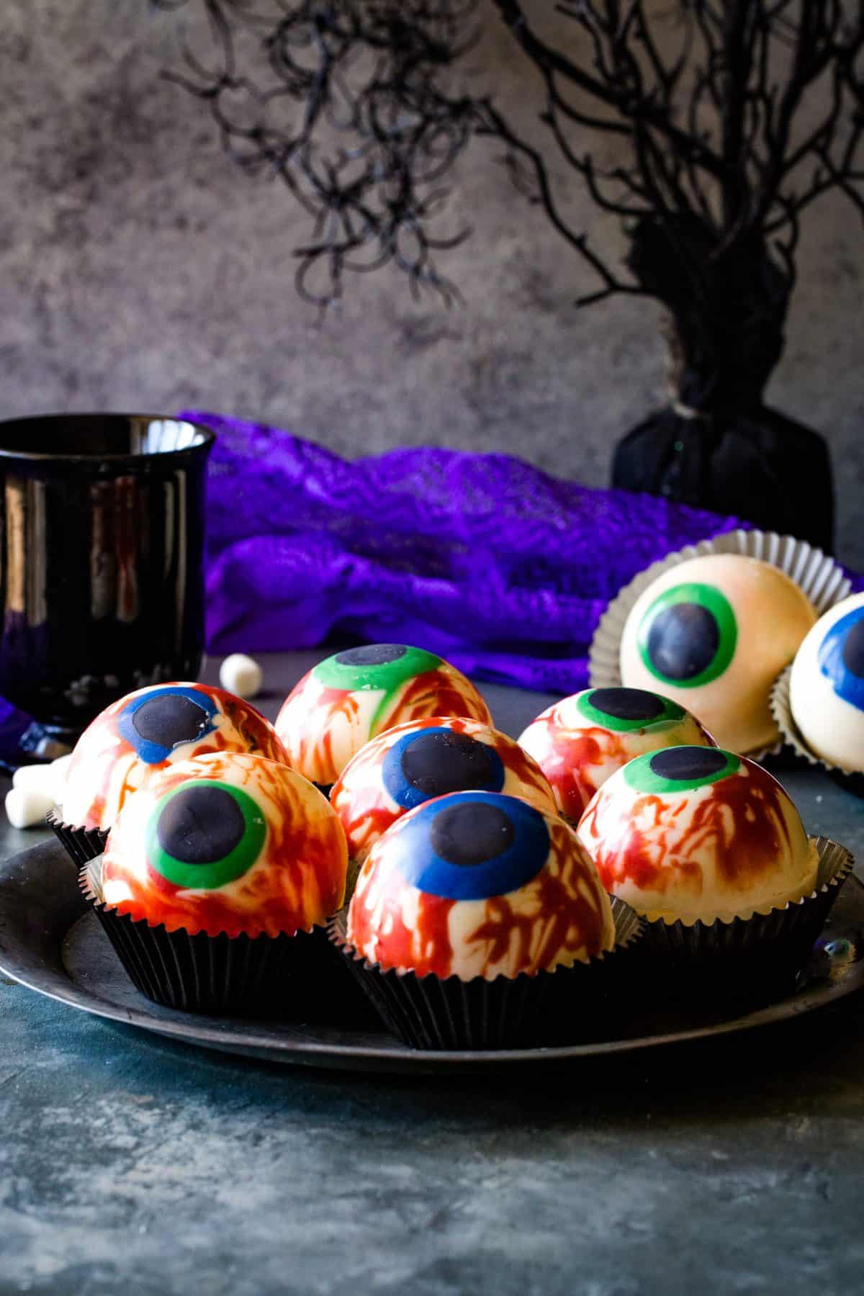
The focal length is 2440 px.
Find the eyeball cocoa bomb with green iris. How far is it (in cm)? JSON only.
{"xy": [225, 850], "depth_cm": 61.9}
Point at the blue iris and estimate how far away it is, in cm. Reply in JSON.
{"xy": [471, 845], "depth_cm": 59.1}
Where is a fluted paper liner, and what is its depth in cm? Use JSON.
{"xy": [497, 999], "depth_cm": 58.7}
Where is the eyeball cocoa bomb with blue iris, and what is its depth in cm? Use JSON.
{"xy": [479, 893], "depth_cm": 58.6}
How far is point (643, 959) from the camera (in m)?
0.638
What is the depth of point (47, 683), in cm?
85.2
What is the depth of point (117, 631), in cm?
84.8
